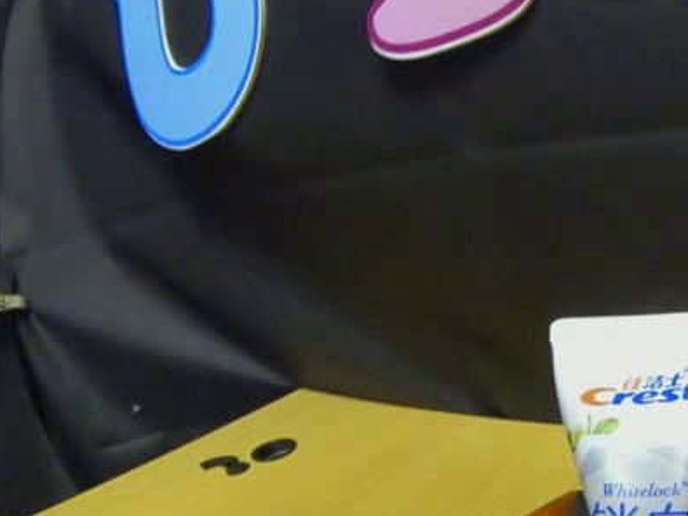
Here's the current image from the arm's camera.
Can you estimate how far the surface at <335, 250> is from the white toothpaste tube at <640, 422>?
0.384 metres
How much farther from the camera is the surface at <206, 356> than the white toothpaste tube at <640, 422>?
0.692 metres
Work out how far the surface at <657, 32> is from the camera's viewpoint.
0.227 metres
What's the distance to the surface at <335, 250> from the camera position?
0.489 metres
